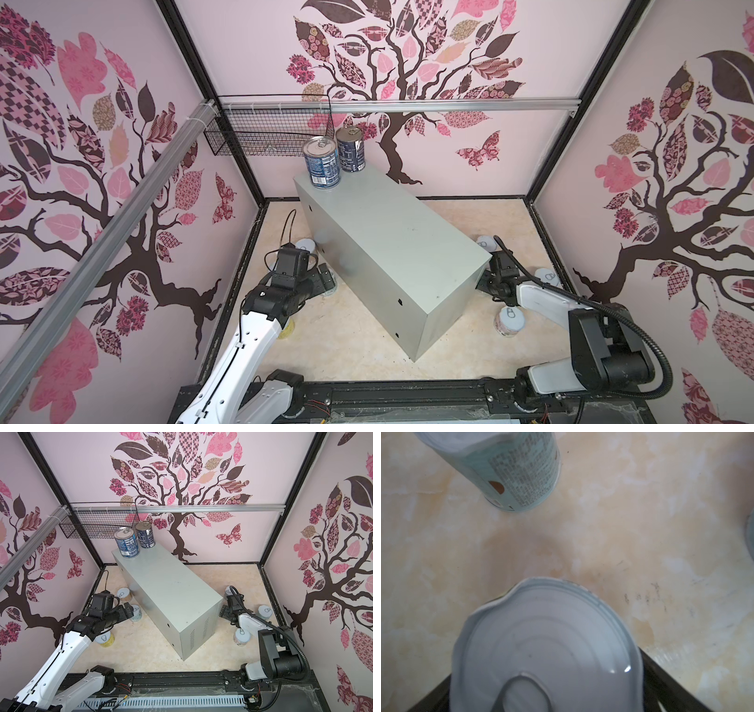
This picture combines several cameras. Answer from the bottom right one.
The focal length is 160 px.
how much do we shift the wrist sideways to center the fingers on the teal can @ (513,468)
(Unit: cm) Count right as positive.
-2
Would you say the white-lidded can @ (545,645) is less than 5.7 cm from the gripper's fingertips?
Yes.
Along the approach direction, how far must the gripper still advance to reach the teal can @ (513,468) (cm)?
4
